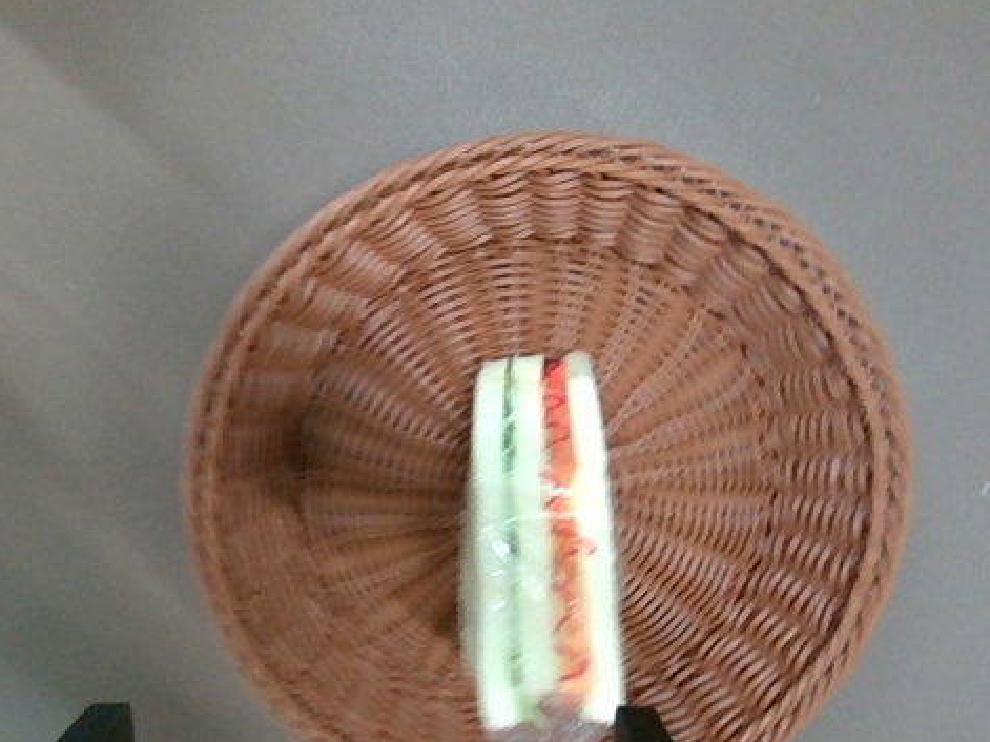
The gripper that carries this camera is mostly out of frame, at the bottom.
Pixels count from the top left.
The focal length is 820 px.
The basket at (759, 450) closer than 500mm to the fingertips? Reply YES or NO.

YES.

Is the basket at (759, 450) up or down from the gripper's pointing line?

Up.

